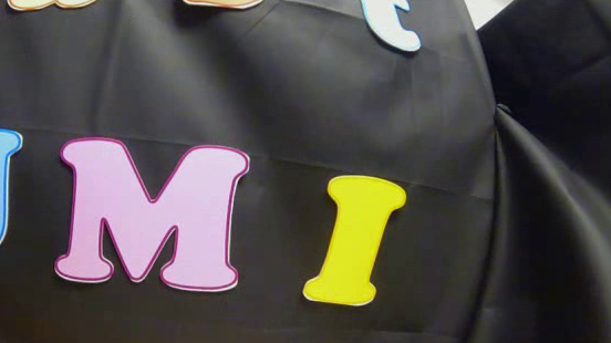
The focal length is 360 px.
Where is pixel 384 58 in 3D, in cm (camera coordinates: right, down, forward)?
(20.6, -29.8, 79.6)

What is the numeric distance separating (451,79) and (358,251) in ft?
1.811

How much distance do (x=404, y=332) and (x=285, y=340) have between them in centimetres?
28.7

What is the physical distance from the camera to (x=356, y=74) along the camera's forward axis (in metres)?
0.764

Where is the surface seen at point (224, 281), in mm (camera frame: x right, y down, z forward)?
(-146, 235, 631)

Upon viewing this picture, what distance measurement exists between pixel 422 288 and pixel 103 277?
682 mm

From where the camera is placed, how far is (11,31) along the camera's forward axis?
1.670 feet

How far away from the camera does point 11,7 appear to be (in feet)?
1.649

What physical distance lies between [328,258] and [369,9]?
2.240 feet

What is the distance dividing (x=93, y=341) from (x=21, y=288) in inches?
7.87

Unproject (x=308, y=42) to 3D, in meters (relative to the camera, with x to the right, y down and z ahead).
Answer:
(0.027, -0.316, 0.740)

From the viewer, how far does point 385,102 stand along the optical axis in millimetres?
776

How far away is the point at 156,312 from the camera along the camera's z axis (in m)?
0.590

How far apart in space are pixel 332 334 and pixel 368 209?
0.303 meters

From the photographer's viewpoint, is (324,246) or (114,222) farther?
(324,246)

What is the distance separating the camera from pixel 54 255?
527 millimetres

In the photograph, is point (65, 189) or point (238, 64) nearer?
point (65, 189)

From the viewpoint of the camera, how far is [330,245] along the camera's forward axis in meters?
0.701

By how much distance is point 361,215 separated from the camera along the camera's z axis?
2.370ft

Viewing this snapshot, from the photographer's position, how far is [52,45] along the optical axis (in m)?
0.543
